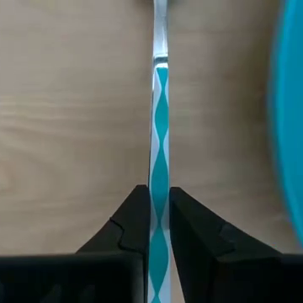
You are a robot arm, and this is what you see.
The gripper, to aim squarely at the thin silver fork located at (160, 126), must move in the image up.
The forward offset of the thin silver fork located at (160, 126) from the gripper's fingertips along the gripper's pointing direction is 1.3 cm.
